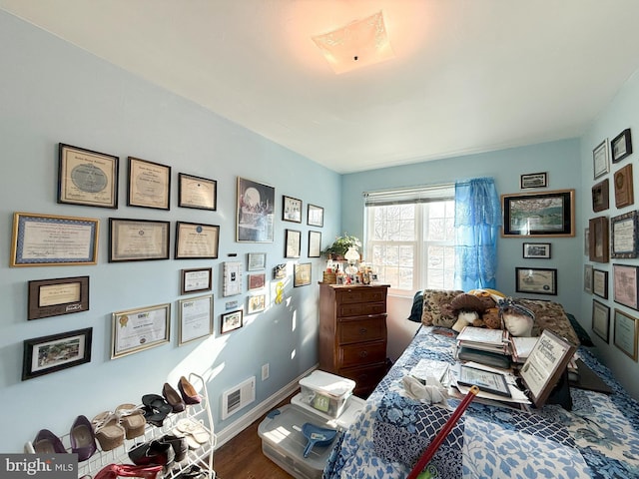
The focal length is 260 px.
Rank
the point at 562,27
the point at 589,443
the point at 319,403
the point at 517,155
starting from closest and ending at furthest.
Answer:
1. the point at 589,443
2. the point at 562,27
3. the point at 319,403
4. the point at 517,155

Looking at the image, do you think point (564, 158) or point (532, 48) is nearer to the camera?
point (532, 48)

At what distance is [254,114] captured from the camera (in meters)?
1.91

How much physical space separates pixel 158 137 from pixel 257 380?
6.67 ft

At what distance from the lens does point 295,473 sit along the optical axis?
1675mm

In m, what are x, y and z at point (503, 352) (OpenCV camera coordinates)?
(1.10, 0.68, 1.52)

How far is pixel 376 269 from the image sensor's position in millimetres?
3256

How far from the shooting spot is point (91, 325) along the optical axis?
1.29m

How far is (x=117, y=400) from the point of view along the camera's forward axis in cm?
138

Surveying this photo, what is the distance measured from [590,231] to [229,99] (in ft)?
9.43

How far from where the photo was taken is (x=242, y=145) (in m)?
2.11

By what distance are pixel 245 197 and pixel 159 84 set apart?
0.90 meters

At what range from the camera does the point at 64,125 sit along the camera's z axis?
4.00 feet

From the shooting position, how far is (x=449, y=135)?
2254 millimetres

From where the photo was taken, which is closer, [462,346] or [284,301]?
[462,346]

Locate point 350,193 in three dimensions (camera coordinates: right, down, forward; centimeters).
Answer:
(42, -63, 344)

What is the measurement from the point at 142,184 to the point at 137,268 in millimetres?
493

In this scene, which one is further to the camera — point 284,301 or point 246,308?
point 284,301

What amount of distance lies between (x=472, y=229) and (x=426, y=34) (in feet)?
6.47

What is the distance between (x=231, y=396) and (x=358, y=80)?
239cm

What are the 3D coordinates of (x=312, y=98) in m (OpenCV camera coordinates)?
(-0.05, -0.94, 1.69)

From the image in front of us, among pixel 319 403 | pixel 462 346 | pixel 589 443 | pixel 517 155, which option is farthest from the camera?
pixel 517 155

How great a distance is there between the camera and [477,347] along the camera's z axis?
1606 millimetres
